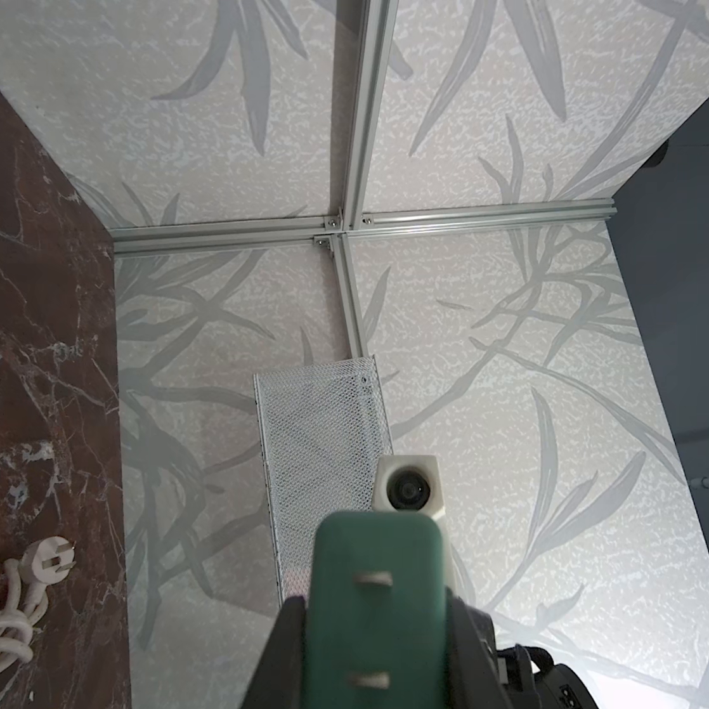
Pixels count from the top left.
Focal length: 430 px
<question>Right or left: which way to slide the gripper toward the plug at [47, 561]?</question>
<answer>left</answer>
<question>How much more must the gripper move forward for its fingers to be level with the plug at [47, 561]?</question>
<answer>approx. 19.8 centimeters</answer>
